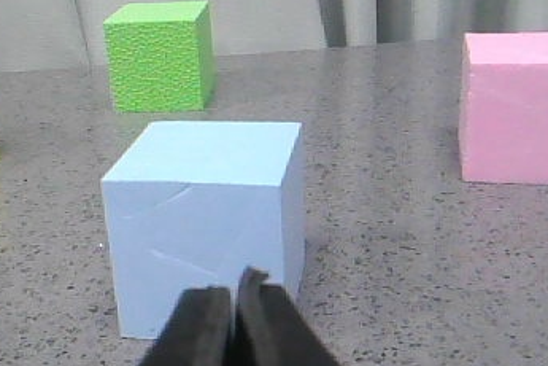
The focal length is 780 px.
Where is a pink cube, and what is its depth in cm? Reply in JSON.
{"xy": [539, 88], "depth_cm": 35.4}
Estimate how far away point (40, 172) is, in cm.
42.5
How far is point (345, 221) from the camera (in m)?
0.348
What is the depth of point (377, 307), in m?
0.282
